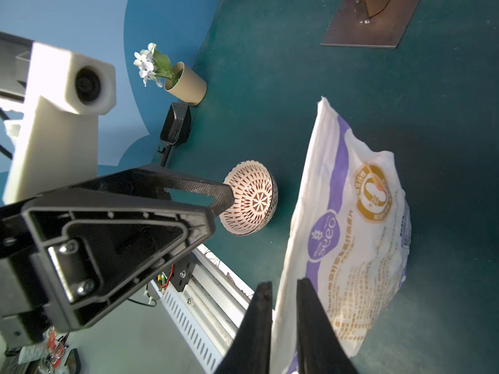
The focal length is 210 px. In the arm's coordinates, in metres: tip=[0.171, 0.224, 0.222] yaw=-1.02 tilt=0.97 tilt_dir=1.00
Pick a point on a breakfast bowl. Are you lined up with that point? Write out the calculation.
Breakfast bowl: pixel (250, 202)
Spot straight below the gripper: (284, 297)
Offset right in the picture ≈ -0.179 m
Offset up in the picture ≈ 0.114 m
Picture right, in the arm's axes = (cos(yaw), sin(yaw)) = (cos(-1.02), sin(-1.02)) = (0.523, -0.852)
Picture up, in the arm's axes = (-sin(yaw), cos(yaw)) = (0.852, 0.523)
Move = offset right * picture right + offset up * picture up = -0.179 * (0.523, -0.852) + 0.114 * (0.852, 0.523) = (0.004, 0.212) m
New position = tip + move = (0.171, 0.224) + (0.004, 0.212) = (0.175, 0.436) m
Length of the move = sqrt(0.004^2 + 0.212^2) = 0.212 m
Lined up (within 0.02 m)? 0.212 >= 0.02, so no
